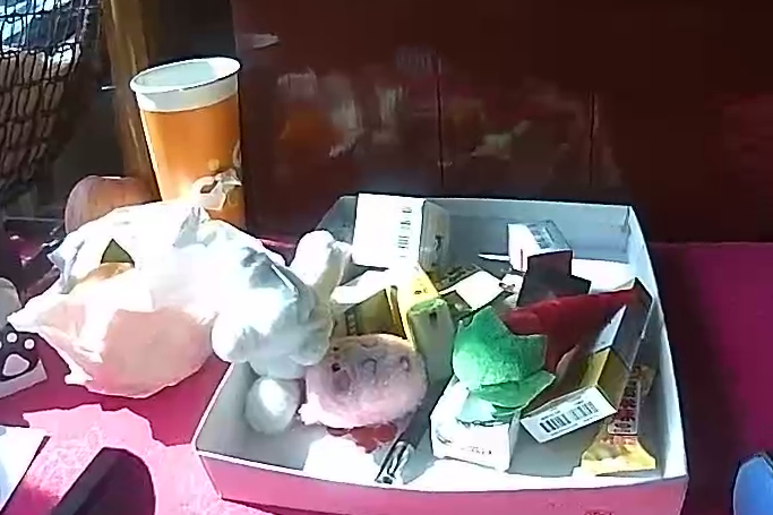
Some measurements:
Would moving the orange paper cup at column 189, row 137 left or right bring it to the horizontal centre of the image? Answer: right
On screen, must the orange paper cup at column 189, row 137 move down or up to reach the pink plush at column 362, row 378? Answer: down
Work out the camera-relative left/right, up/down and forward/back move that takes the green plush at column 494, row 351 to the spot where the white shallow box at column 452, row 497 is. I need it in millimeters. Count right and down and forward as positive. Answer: [-22, 65, -36]
